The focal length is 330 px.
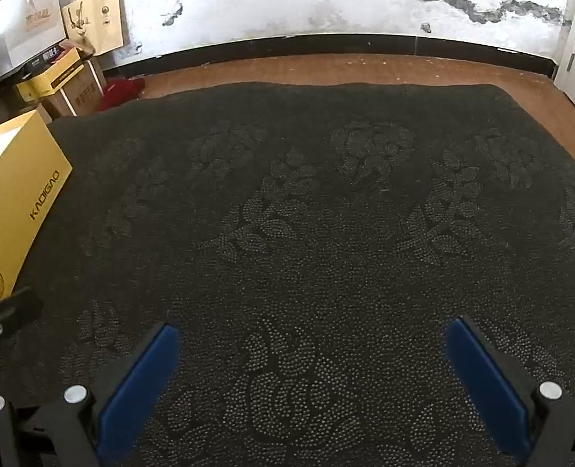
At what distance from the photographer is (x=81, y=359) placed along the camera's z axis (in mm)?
230

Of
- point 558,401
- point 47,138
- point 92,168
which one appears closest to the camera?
point 558,401

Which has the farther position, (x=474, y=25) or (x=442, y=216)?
(x=474, y=25)

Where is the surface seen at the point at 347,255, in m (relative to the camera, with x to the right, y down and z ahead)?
(0.047, 0.018, 0.259)

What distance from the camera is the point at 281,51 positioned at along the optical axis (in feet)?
4.72

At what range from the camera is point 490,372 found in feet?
0.24

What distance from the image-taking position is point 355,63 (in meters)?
1.34

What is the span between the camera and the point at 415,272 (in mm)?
241

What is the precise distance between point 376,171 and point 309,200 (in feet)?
0.24

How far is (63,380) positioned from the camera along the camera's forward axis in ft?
0.72

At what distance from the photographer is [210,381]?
213mm

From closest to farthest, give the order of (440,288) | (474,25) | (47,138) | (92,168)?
(440,288) < (47,138) < (92,168) < (474,25)

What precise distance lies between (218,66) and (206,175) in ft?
4.64

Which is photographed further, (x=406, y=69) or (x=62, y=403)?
(x=406, y=69)

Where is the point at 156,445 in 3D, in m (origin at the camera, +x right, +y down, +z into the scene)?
(-0.097, 0.149, 0.186)

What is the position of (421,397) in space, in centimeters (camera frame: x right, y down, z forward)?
(8.7, 11.0, 18.6)

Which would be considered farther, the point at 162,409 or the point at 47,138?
the point at 47,138

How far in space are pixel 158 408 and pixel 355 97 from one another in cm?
39.8

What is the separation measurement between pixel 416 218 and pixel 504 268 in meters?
0.09

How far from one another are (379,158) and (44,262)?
1.267 ft

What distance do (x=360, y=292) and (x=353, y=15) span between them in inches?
57.80

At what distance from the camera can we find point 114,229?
311 mm

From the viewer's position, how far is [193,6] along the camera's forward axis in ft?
4.14
